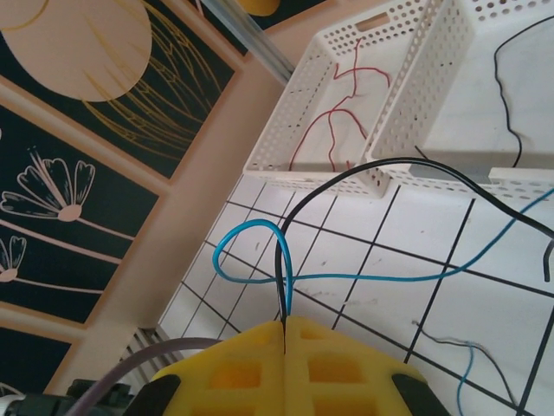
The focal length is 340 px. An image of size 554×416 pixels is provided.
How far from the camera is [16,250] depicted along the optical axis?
0.617 meters

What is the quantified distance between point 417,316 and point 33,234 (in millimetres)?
661

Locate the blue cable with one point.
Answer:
(247, 225)

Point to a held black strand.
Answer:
(379, 162)

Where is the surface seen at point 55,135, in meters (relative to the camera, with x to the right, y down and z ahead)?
(-0.410, -0.141, 0.628)

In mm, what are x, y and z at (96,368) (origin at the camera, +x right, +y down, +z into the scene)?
(-388, 338, 729)

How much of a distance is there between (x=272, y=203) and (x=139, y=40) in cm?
43.2

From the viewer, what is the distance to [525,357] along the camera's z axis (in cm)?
28.8

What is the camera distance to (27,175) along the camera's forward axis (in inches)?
24.02

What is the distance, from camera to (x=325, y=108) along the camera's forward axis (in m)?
0.671

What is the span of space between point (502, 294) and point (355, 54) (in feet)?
1.712

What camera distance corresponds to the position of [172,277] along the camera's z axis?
79.8cm

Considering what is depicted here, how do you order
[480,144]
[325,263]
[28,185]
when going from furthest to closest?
1. [28,185]
2. [325,263]
3. [480,144]

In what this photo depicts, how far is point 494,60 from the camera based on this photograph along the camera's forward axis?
444 millimetres

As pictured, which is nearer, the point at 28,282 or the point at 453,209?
the point at 453,209

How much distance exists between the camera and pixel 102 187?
0.688 metres

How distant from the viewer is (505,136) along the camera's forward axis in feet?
1.277

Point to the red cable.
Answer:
[331,120]

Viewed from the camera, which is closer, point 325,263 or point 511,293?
point 511,293

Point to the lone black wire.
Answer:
(503, 97)

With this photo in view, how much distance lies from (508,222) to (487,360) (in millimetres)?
139
